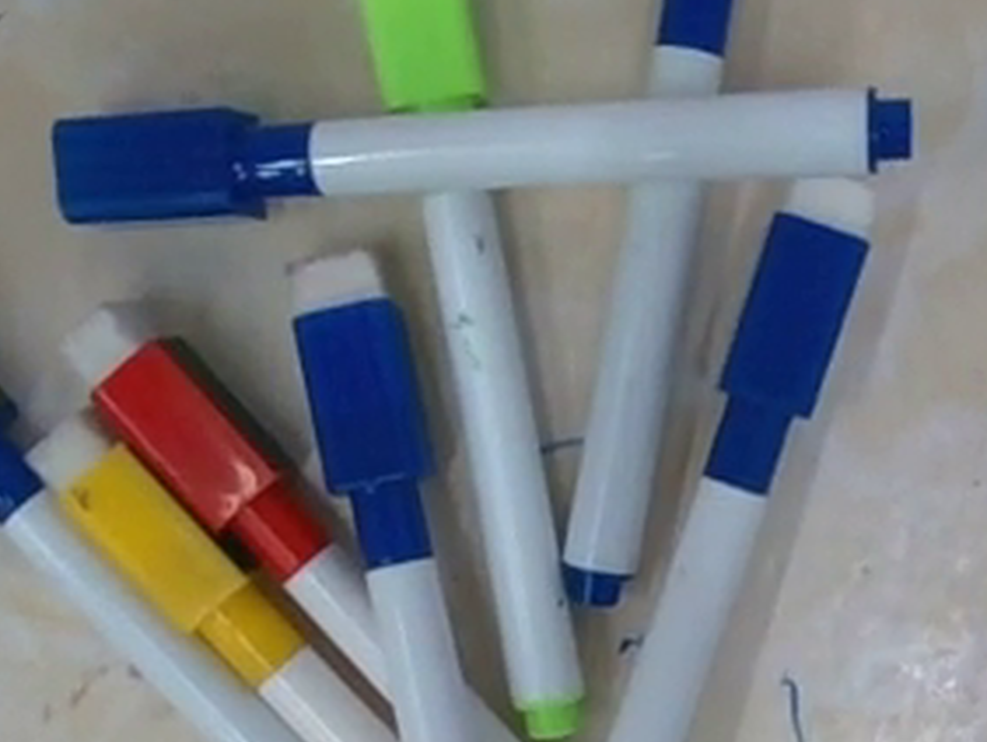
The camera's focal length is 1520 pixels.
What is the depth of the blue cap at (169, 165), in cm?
19.0
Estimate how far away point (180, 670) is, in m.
0.198
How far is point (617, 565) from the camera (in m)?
0.198
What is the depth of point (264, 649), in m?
0.197
